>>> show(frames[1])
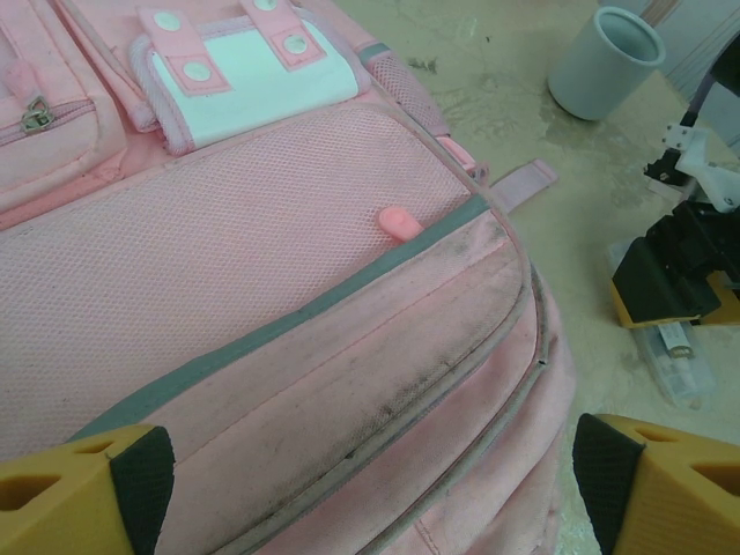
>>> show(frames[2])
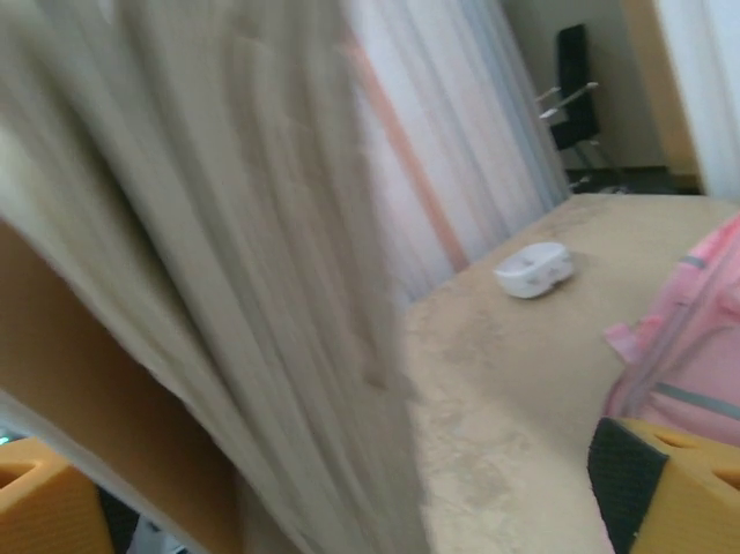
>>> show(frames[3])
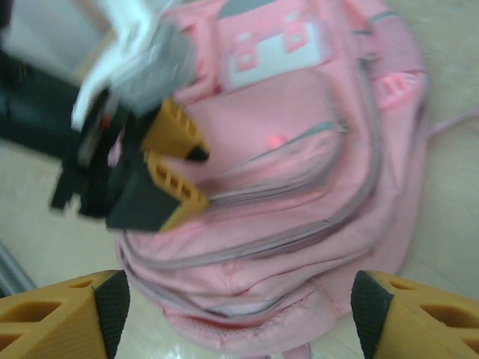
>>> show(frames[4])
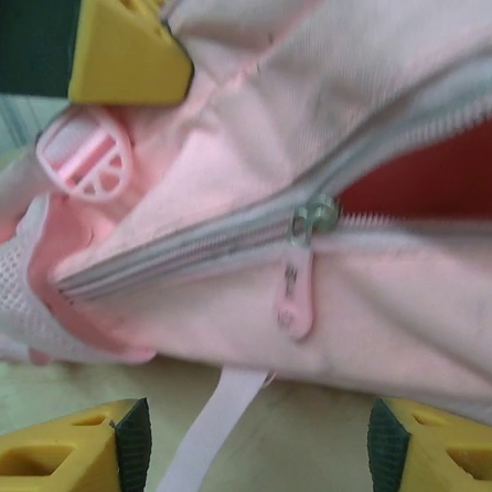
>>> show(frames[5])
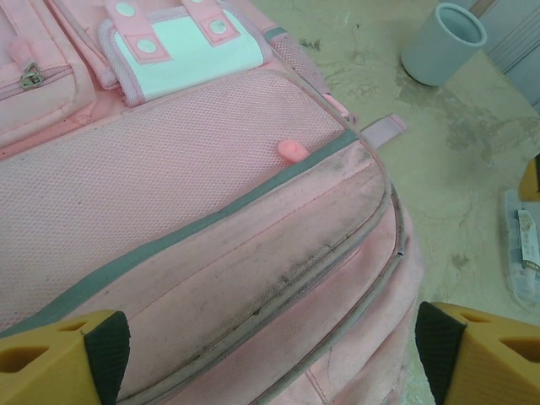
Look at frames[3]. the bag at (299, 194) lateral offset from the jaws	right: 0.047 m
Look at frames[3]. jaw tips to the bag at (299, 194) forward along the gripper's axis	0.135 m
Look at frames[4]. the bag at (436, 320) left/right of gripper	right
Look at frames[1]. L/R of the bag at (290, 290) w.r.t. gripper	left
